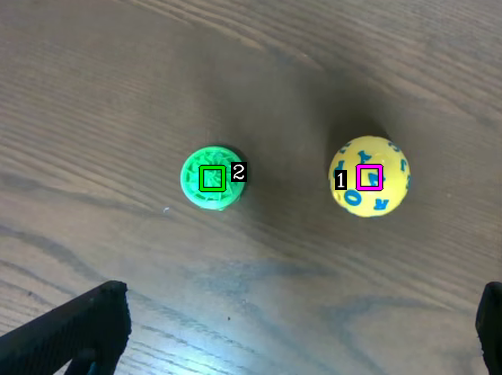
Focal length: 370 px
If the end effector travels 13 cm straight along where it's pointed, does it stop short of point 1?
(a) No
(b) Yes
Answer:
(b) Yes
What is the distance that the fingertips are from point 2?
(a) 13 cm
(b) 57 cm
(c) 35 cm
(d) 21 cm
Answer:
(d) 21 cm
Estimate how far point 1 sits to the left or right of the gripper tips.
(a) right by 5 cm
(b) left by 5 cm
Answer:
(a) right by 5 cm
